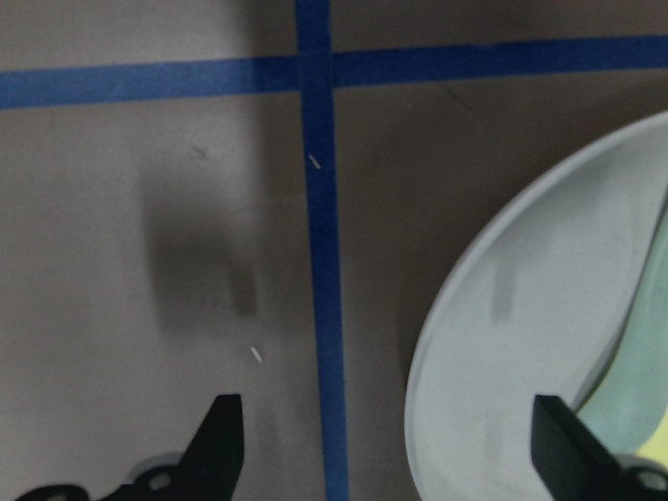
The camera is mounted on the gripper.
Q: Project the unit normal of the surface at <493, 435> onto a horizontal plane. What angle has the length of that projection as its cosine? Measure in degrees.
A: 89
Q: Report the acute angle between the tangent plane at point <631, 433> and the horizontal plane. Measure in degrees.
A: 6
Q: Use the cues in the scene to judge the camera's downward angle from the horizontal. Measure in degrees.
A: 66
